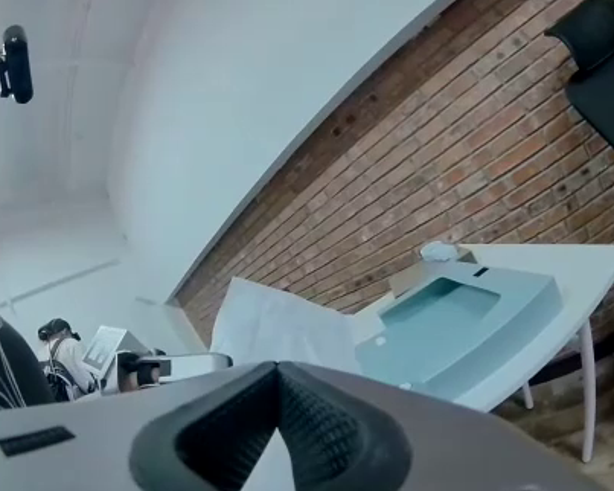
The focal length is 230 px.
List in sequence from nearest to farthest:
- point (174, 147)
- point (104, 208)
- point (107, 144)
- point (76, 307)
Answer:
1. point (174, 147)
2. point (76, 307)
3. point (107, 144)
4. point (104, 208)

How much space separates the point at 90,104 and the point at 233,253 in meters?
1.83

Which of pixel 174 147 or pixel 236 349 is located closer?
pixel 236 349

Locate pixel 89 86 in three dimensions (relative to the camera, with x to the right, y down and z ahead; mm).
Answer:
(-1692, -1271, 1118)

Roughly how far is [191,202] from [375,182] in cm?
104.7

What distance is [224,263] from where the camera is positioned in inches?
59.11

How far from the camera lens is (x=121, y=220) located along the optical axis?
6.736 feet

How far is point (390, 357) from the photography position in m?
0.44

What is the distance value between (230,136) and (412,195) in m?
0.82

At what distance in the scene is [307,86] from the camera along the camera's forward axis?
732 mm

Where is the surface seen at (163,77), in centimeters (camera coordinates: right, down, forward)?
(-88.2, -107.2, 108.5)

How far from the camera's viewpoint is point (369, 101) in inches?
30.21

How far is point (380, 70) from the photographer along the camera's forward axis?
2.325 ft

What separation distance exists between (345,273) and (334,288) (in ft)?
0.34

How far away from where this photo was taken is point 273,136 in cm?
86.4

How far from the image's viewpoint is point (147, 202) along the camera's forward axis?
1.59 metres

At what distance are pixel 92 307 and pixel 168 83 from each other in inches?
81.41

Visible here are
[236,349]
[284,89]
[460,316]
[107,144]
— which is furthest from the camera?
[107,144]

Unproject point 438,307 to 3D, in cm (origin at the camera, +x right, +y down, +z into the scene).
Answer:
(30.6, 14.3, 49.8)

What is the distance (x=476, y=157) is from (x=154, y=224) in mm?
2031

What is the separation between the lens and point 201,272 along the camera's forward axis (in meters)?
1.70

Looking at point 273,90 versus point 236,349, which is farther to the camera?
point 273,90

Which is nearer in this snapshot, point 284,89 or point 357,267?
point 284,89
